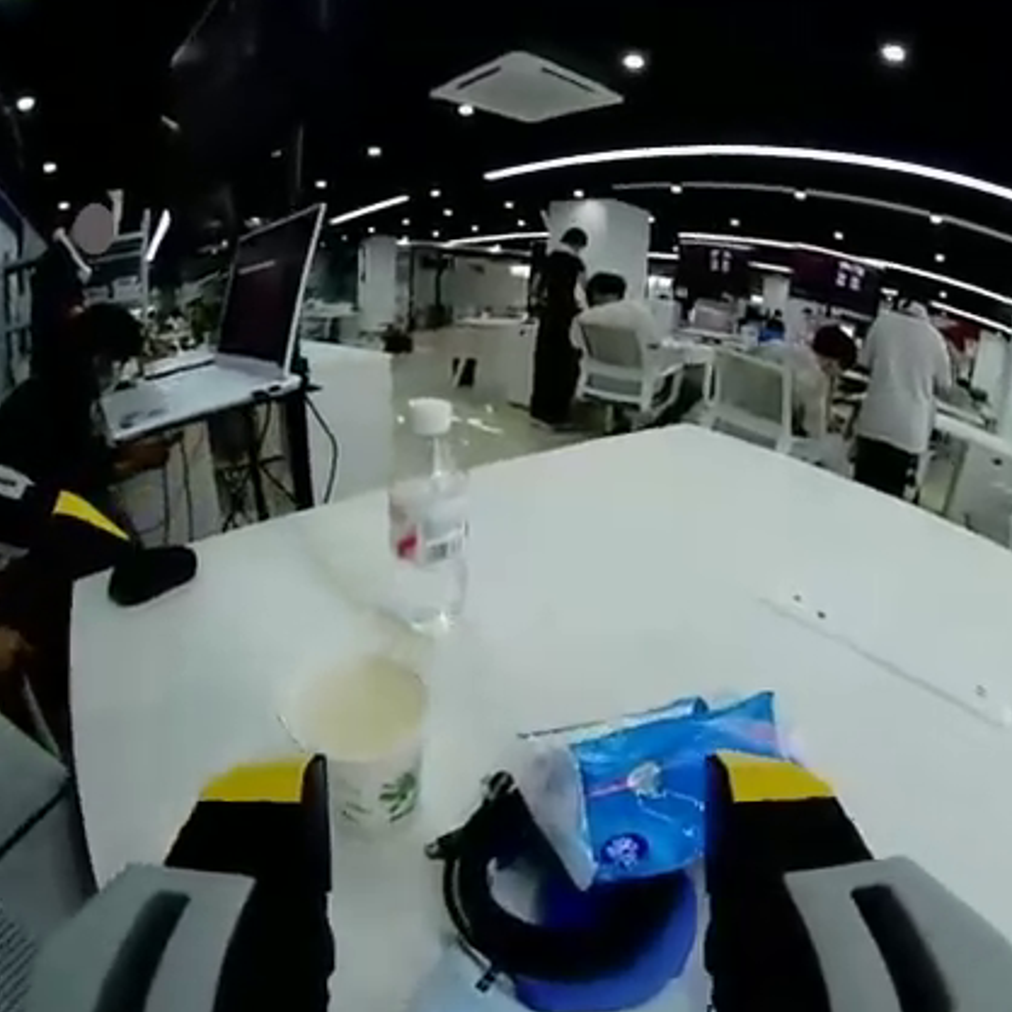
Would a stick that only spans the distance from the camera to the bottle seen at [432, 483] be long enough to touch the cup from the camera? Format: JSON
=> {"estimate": "yes"}
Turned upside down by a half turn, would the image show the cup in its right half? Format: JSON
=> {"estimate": "yes"}
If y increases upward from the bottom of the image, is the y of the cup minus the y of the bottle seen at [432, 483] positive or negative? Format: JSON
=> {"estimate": "negative"}
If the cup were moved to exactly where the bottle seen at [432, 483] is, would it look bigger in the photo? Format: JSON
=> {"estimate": "no"}
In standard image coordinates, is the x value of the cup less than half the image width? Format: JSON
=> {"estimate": "yes"}
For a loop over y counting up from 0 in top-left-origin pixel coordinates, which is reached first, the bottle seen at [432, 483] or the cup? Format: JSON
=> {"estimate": "the bottle"}
